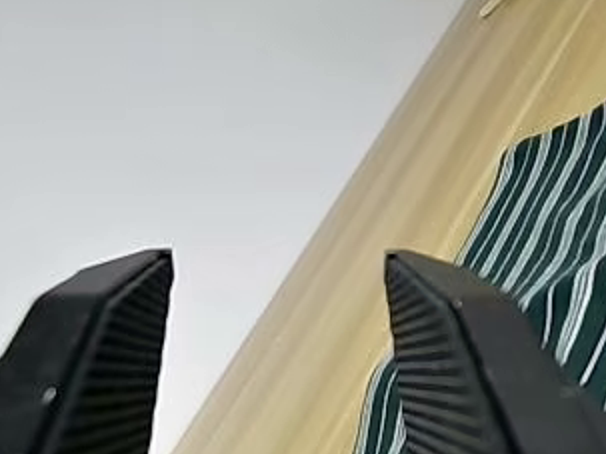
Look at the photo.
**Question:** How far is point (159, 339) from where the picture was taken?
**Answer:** 9.0 centimeters, roughly.

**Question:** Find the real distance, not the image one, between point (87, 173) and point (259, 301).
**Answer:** My estimate is 25.7 centimeters.

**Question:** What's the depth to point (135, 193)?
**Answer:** Depth: 70.8 centimeters.

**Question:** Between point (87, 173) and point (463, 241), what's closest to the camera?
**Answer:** Looks like point (463, 241).

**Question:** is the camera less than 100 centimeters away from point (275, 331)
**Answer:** yes

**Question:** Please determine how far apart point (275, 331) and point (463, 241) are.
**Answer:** Looks like 32.1 centimeters.

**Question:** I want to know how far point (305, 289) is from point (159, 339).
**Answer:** Approximately 62.4 centimeters.

